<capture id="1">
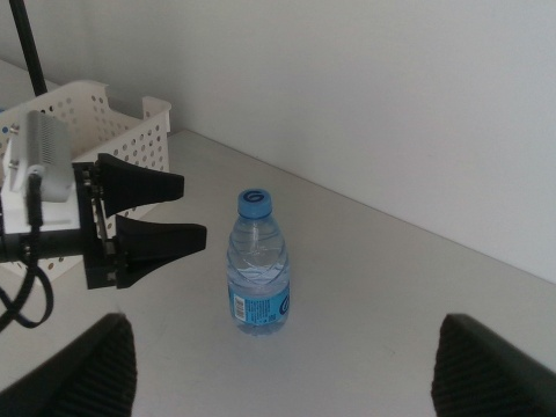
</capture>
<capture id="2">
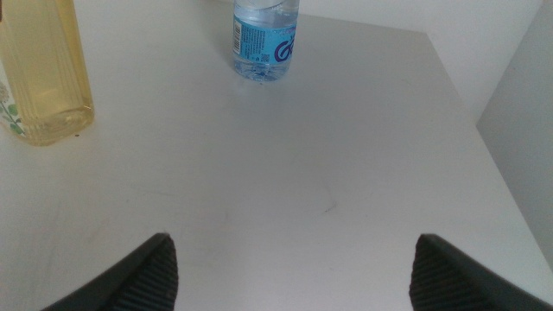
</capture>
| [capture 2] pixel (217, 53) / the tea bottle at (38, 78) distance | 22.6 centimeters |
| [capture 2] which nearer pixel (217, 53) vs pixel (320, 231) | Pixel (320, 231) |
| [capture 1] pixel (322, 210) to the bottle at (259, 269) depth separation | 28.2 centimeters |
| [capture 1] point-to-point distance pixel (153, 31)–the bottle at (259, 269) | 52.6 centimeters |
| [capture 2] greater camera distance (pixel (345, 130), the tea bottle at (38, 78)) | Pixel (345, 130) |
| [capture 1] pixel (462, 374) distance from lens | 10.5 centimeters |
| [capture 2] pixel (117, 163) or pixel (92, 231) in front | Pixel (92, 231) |
